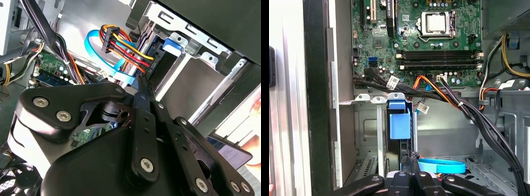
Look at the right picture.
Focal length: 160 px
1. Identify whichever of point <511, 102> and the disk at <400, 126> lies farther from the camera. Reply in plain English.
That's point <511, 102>.
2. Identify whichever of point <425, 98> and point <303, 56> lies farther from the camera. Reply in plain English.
That's point <303, 56>.
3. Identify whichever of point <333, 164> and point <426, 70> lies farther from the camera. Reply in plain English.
That's point <426, 70>.
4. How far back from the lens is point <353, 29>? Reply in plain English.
Its depth is about 30.1 centimeters.
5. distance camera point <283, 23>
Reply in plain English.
It's about 31.3 centimeters away.
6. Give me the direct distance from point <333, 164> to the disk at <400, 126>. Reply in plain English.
They're about 7.4 centimeters apart.
